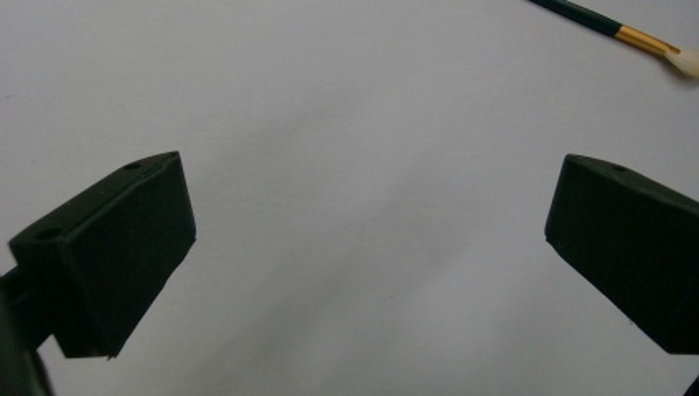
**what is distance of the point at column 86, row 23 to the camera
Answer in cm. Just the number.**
22.1

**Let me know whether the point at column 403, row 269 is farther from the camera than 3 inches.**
yes

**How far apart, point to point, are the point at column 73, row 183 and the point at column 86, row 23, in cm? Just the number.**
11.6

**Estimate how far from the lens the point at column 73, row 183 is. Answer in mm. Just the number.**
173

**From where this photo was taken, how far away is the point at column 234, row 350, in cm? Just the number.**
14.4

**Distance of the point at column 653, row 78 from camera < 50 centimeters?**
yes

